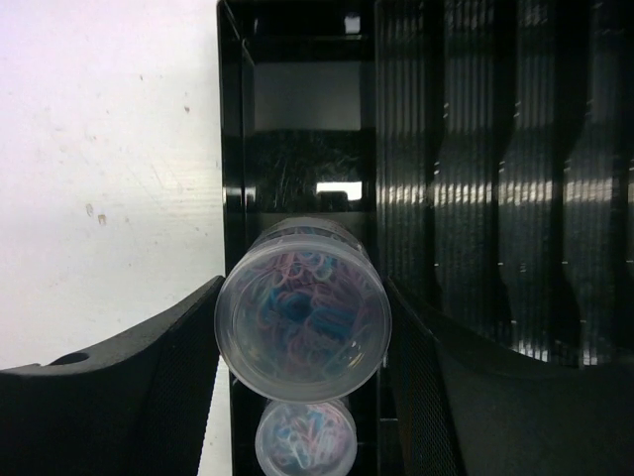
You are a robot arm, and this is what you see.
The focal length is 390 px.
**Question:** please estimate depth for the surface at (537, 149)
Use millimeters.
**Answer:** 251

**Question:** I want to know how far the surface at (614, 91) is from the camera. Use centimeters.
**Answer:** 24.2

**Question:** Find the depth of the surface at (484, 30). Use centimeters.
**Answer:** 23.9

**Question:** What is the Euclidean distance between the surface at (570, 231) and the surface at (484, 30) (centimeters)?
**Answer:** 14.2

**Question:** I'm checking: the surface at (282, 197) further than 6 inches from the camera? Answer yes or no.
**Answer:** Yes.

